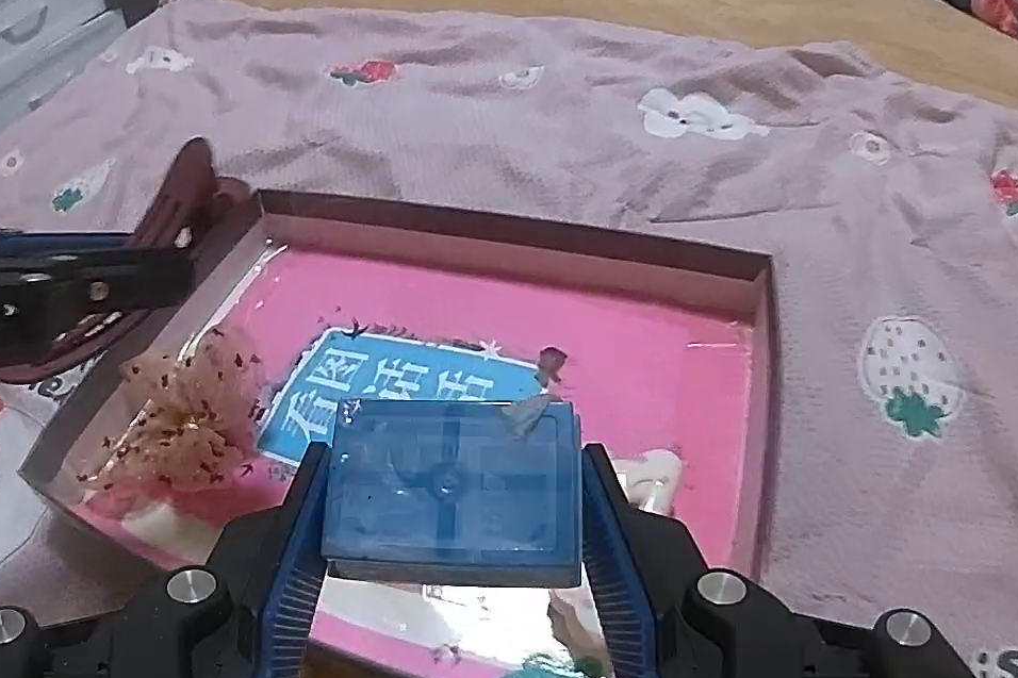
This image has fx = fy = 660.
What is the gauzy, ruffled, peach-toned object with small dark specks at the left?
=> It appears to be a gathered fabric hair accessory, such as a scrunchie or bow.
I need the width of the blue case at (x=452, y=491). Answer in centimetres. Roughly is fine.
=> Somewhere near 4 cm.
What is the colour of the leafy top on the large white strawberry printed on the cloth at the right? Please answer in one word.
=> Green
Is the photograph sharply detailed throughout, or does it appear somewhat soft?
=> The photograph appears somewhat soft, with limited fine detail.
